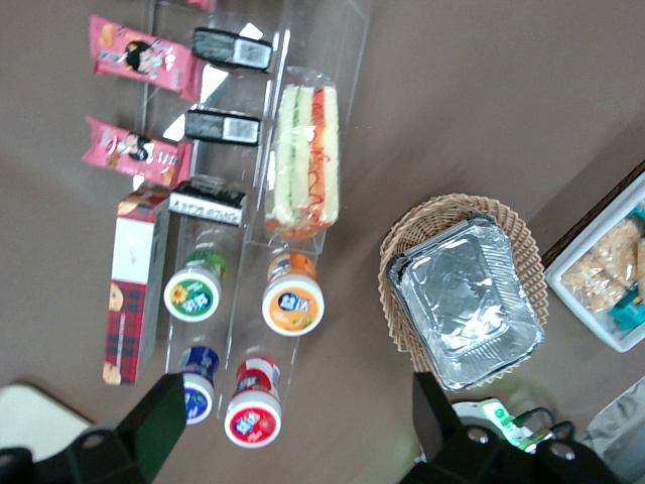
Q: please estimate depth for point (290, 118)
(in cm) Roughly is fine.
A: Around 34 centimetres
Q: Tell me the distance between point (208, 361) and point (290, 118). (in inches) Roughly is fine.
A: Around 12 inches
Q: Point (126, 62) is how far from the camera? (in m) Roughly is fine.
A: Around 0.41 metres
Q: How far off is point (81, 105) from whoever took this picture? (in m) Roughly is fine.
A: Around 0.48 metres
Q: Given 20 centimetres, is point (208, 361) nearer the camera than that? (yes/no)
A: No
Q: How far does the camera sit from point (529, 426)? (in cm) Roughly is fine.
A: Around 70 centimetres
